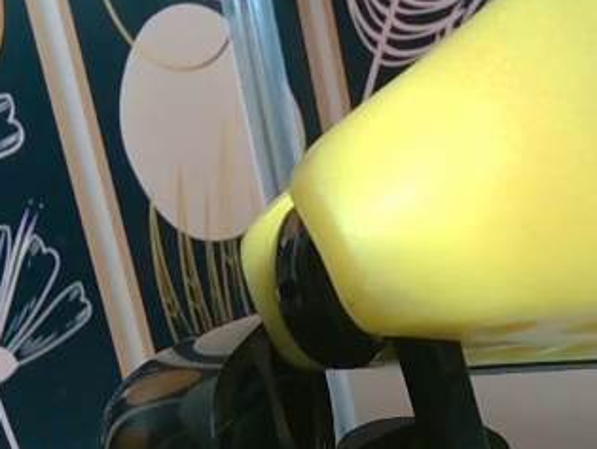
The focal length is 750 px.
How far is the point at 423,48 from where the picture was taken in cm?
78.3

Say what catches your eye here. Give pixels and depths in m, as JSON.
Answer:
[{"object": "earbud", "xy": [450, 417], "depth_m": 0.071}]

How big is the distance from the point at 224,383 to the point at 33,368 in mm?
608

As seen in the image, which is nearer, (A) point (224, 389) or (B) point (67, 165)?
(A) point (224, 389)

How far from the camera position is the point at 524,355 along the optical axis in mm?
81

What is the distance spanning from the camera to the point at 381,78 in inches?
32.23

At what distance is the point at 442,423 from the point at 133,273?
2.244 ft

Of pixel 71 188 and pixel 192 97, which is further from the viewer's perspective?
pixel 192 97

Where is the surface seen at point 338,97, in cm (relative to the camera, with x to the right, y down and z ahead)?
(4.6, -14.2, 85.5)

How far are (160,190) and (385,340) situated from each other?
2.359ft

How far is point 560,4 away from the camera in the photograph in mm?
59

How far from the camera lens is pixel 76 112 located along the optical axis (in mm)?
701

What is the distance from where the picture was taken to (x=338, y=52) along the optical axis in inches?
33.12

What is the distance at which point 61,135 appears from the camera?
2.249 feet

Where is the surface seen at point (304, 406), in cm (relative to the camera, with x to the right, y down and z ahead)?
(0.1, 2.1, 8.7)

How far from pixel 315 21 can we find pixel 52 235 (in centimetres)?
37.2

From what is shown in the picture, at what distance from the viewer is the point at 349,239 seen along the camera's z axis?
0.187 feet

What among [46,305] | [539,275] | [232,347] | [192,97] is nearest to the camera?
[539,275]
